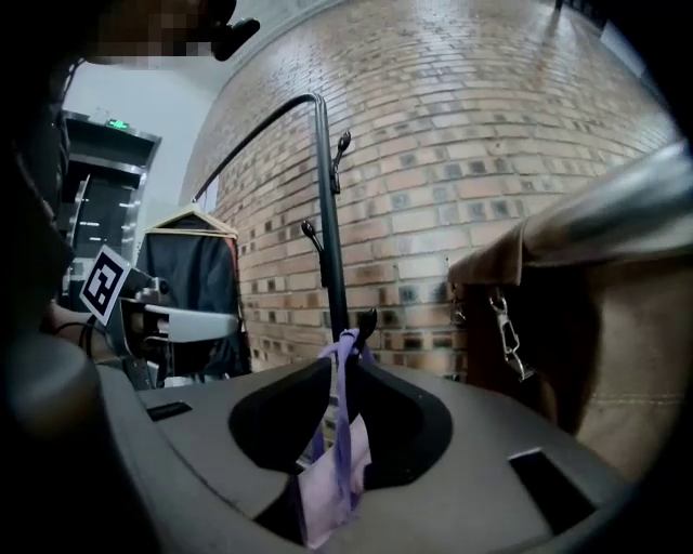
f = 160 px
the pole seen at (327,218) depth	23.2cm.
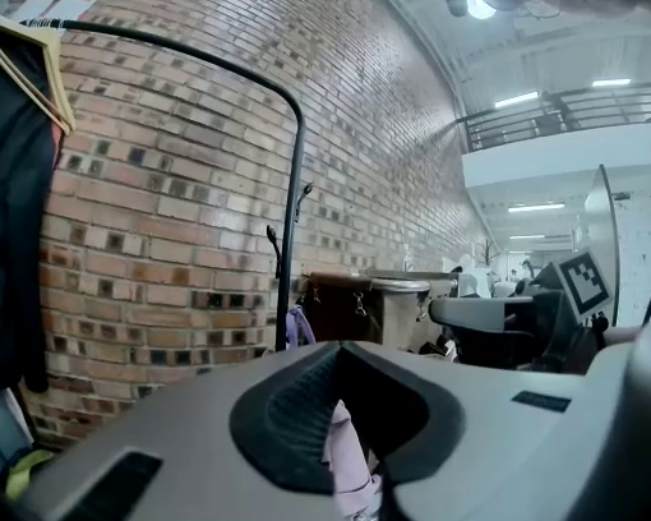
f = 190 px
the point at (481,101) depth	307.5cm.
